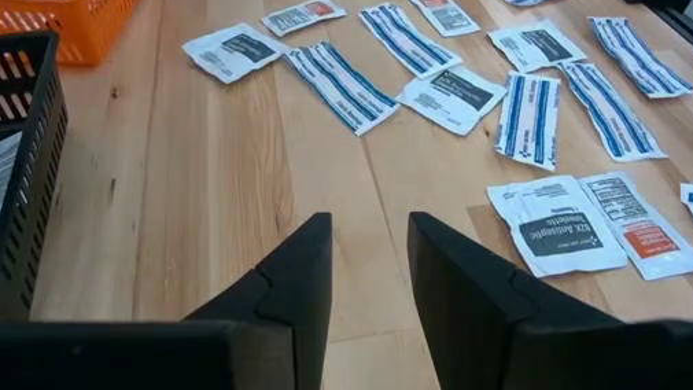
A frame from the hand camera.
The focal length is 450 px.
Please say which is farther from the gripper's fingertips: the bandage packet at (629, 142) or the white packet at (563, 236). Return JSON. -> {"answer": "bandage packet"}
In this wrist-camera shot, is the blue-striped packet at (358, 103) to the right or the left of the white packet at (563, 236)? Return JSON. -> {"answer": "left"}
For moving the white packet at (563, 236) to the blue-striped packet at (358, 103), state the direction in the image: up or down. Return JSON. -> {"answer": "up"}
